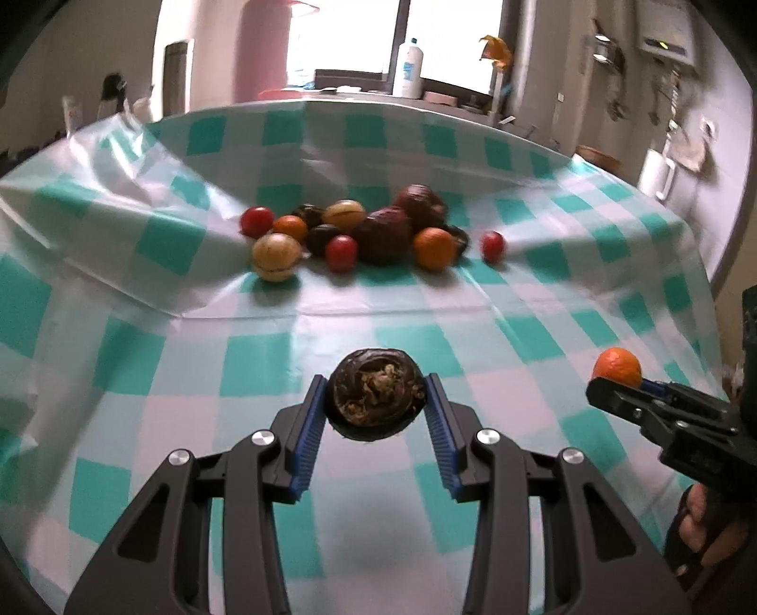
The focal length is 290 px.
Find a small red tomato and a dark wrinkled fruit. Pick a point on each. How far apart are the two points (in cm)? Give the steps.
Small red tomato: pixel (256, 221), depth ≈ 27.6 cm
Dark wrinkled fruit: pixel (377, 387), depth ≈ 10.5 cm
Difference across the image ≈ 17.6 cm
Depth difference = 27.6 - 10.5 = 17.1 cm
Distance = √(difference across the image² + depth difference²) = √(17.6² + 17.1²) = 24.5 cm
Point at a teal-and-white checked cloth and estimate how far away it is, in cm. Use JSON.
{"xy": [143, 342], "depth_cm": 17.3}
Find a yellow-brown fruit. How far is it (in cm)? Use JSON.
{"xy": [277, 252], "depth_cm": 23.7}
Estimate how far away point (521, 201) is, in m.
0.405
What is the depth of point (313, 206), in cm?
31.7
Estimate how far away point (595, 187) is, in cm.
38.8
